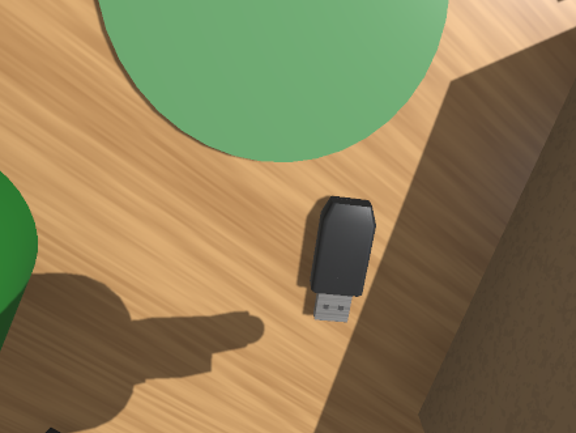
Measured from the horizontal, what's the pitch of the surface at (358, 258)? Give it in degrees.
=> 0°
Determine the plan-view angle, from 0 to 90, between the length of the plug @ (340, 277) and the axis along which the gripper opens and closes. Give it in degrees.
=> 81°
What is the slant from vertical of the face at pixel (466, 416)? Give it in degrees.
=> 0°
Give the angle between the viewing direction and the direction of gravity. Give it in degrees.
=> 21°
